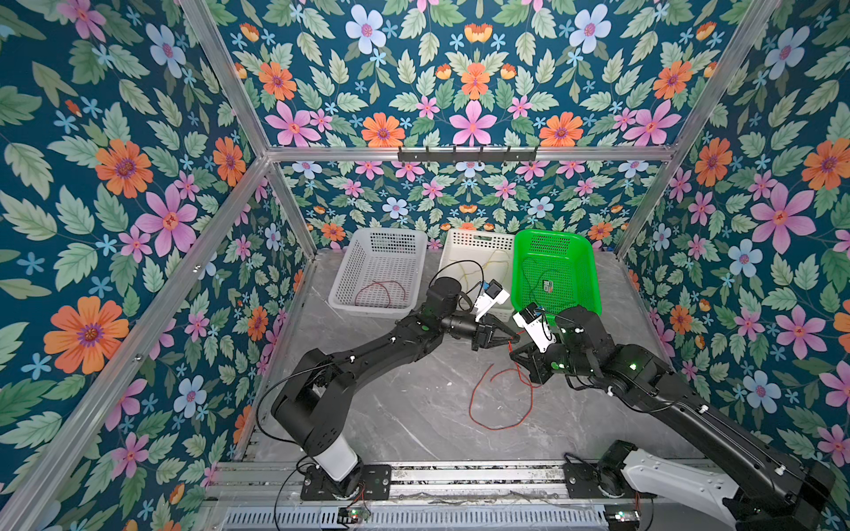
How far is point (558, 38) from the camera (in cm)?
73.5
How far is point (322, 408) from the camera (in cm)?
45.0
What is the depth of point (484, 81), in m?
0.805
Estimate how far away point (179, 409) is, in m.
0.680
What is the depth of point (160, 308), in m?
0.596
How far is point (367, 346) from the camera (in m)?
0.547
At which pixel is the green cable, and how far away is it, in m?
(531, 287), 1.105 m
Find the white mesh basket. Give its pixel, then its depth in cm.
(382, 270), 115.6 cm
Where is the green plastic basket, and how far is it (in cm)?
(556, 271), 115.8 cm
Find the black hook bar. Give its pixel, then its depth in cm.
(427, 156), 93.4 cm
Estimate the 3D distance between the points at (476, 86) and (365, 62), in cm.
27.4
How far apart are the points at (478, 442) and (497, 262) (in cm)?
60.5
